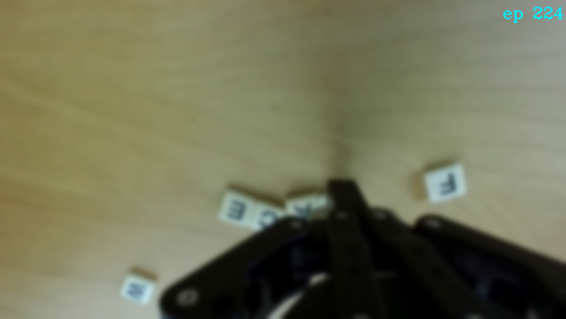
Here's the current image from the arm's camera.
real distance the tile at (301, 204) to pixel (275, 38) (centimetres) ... 8.8
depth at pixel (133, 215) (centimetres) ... 19.5
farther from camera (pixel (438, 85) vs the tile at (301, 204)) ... tile at (301, 204)
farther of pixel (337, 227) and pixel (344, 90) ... pixel (344, 90)
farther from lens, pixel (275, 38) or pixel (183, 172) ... pixel (183, 172)
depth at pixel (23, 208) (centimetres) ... 19.7
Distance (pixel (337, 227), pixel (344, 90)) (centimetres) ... 7.1
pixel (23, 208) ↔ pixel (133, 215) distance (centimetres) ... 6.8
